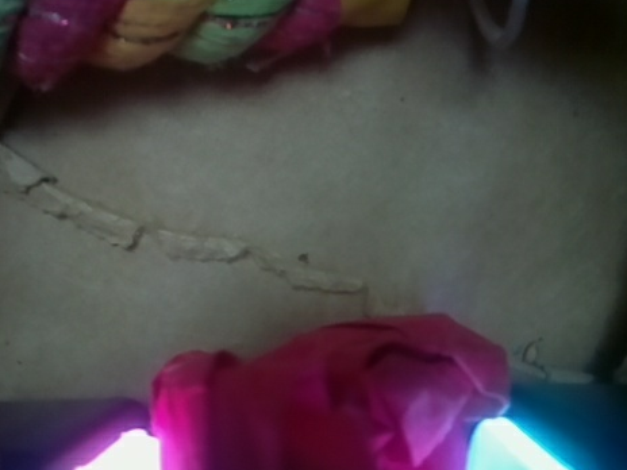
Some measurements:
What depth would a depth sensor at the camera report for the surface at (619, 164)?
Maybe 7.0 centimeters.
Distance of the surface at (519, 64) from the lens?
Close to 6.8 centimeters.
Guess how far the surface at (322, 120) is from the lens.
Depth: 6.8 centimeters.
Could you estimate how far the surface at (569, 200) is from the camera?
Roughly 7.0 centimeters.
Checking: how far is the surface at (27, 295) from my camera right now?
I'd say 6.6 centimeters.
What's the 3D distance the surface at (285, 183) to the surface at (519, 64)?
approx 4.0 centimeters
